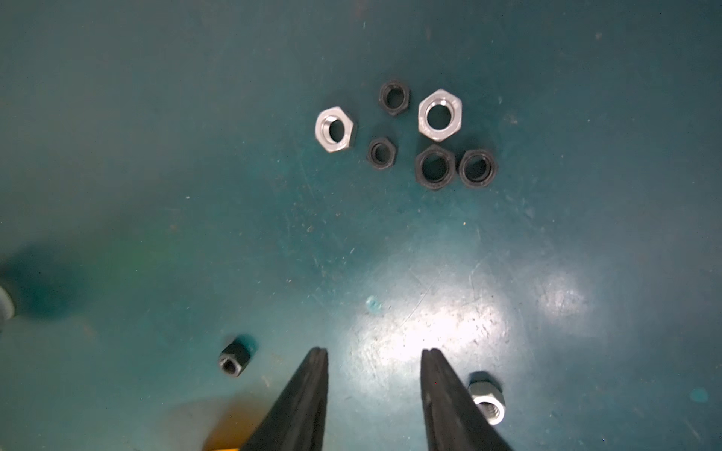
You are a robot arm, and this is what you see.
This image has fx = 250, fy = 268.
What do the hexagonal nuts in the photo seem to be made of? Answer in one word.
Metal
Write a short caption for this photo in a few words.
Hex nuts on a green surface
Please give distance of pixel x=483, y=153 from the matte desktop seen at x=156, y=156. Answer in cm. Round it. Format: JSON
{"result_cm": 26}
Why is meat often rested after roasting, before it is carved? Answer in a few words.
To help it keep its juices
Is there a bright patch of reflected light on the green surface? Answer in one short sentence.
Yes, light is reflecting off the surface.
